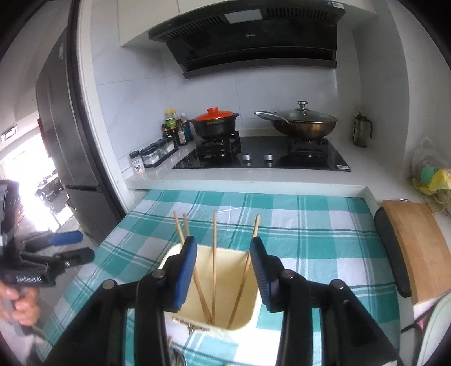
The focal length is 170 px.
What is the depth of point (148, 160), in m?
0.821
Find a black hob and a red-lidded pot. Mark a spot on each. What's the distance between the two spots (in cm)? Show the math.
Black hob: at (274, 158), depth ≈ 68.9 cm
Red-lidded pot: at (216, 124), depth ≈ 74.4 cm
Difference across the image ≈ 29.7 cm
Depth difference = 74.4 - 68.9 = 5.5 cm
Total distance = sqrt(difference across the image^2 + depth difference^2) = sqrt(29.7^2 + 5.5^2) = 30.2 cm
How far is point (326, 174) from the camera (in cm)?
53.0
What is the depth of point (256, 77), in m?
0.833
